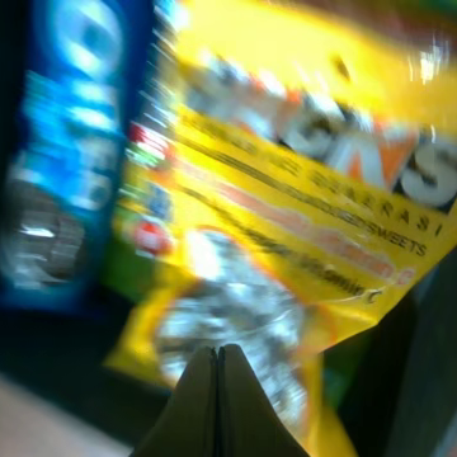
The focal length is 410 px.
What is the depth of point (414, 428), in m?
0.13
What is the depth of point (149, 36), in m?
0.17
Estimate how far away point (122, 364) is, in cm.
18.1
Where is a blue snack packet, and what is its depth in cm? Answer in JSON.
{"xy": [90, 33], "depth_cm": 16.5}
